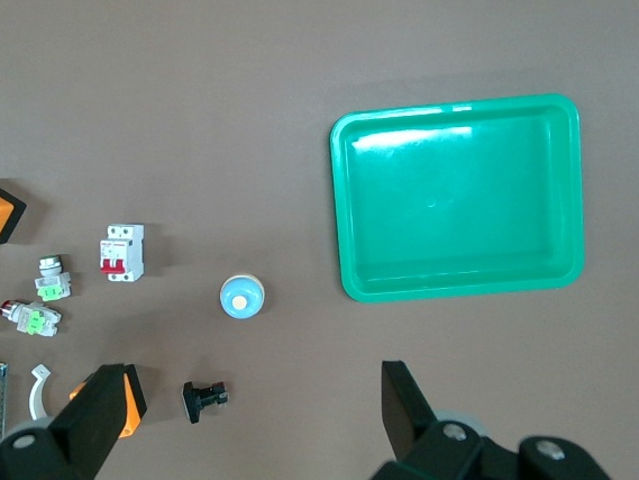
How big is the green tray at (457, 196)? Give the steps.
Actual span ≈ 33.2 cm
Edge pixels: (336, 209), (581, 188)
Apparent span = √((581 - 336)² + (209 - 188)²) = 246 px
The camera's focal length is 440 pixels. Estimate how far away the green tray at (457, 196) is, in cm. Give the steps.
Depth = focal length · actual span / apparent span = 440 · 33.2 / 246 = 59.4 cm
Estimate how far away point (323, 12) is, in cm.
60.2
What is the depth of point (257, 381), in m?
0.654
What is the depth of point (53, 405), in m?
0.671
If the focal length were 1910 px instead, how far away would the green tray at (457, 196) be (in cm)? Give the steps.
Depth = focal length · actual span / apparent span = 1910 · 33.2 / 246 = 257.8 cm
